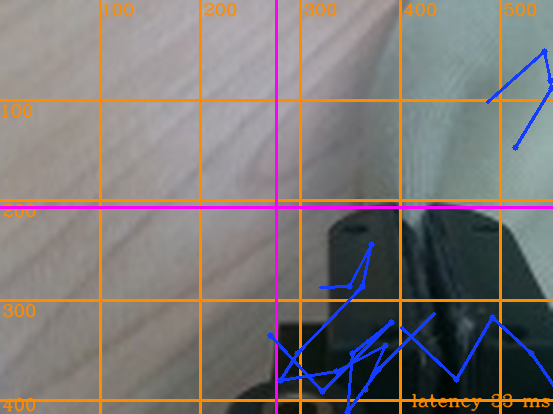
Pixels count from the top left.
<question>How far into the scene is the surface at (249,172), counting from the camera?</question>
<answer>13.6 cm</answer>
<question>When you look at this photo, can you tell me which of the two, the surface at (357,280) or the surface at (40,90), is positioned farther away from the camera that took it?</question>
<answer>The surface at (40,90)</answer>
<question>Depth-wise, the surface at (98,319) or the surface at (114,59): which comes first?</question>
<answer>The surface at (98,319)</answer>
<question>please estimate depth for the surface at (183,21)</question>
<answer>14.9 cm</answer>
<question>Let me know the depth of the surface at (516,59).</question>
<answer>13.4 cm</answer>
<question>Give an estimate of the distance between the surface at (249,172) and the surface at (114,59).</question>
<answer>3.1 cm</answer>
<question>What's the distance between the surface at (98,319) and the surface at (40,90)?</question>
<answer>4.1 cm</answer>
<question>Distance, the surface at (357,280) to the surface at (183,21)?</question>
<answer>7.6 cm</answer>
